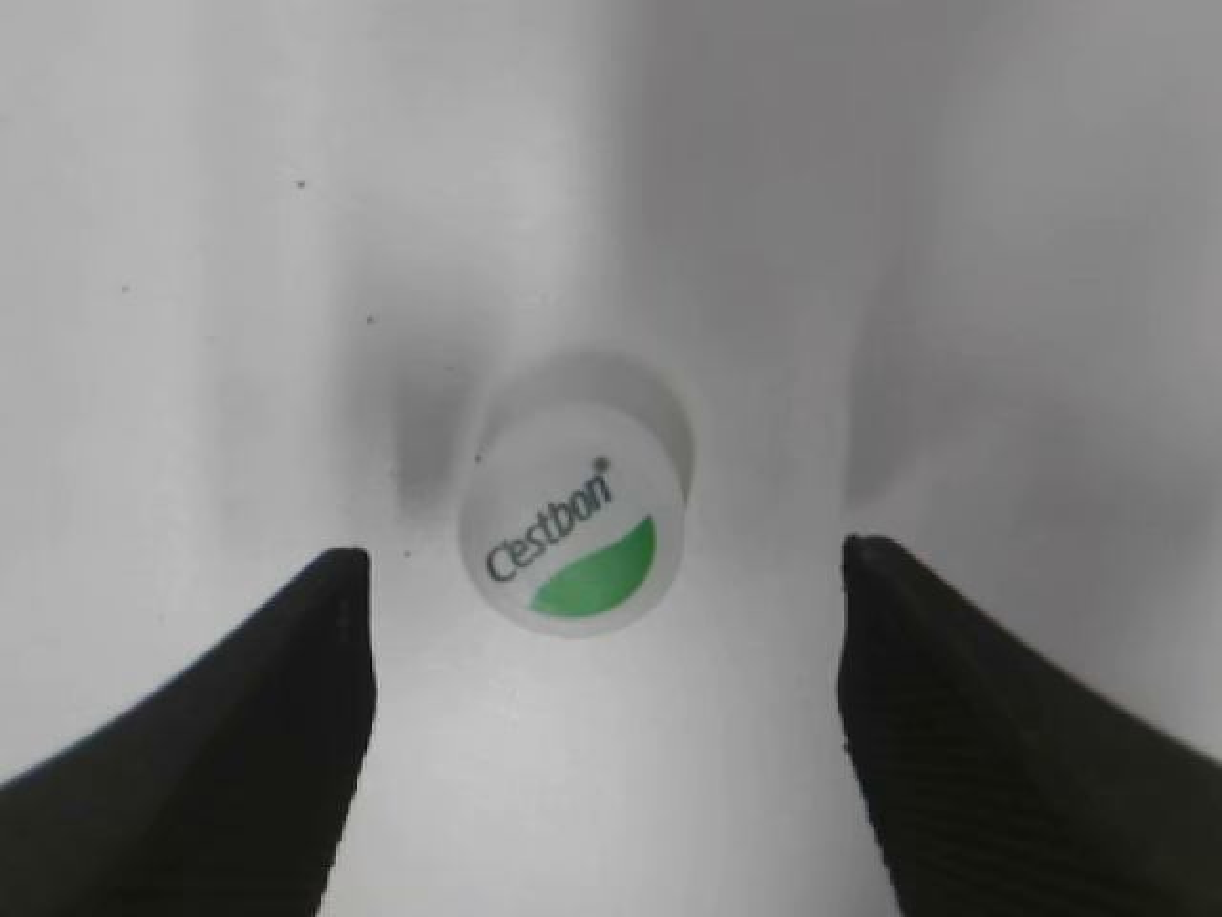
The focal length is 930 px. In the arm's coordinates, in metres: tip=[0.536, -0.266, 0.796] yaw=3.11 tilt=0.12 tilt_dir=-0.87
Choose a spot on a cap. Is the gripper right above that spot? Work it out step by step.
Cap: pixel (575, 518)
Going straight down, the gripper lands at: (606, 618)
Gap right in the image ≈ -0.003 m
Gap up in the image ≈ 0.014 m
Image right, in the arm's axes = (cos(yaw), sin(yaw)) = (cos(3.11), sin(3.11)) = (-1.000, 0.032)
Image up, in the arm's axes = (-sin(yaw), cos(yaw)) = (-0.032, -1.000)
Move = gap right × image right + gap up × image up = -0.003 × (-1.000, 0.032) + 0.014 × (-0.032, -1.000) = (0.003, -0.014) m
Goal = tip + move = (0.536, -0.266) + (0.003, -0.014) = (0.539, -0.280) m
Length of the move = √(0.003² + (-0.014)²) = 0.014 m
Lined up (within 0.02 m)? 0.014 < 0.02, so yes
